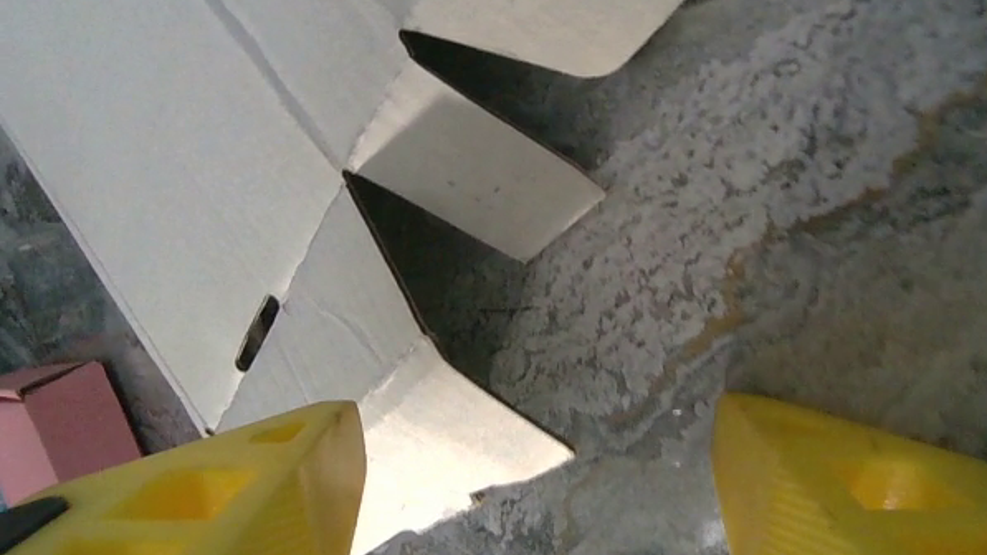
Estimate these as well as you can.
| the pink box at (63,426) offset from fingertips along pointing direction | 4.6 inches |
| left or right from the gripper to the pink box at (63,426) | left |
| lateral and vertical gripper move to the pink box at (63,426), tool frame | 7.2 inches to the left, 4.8 inches down |
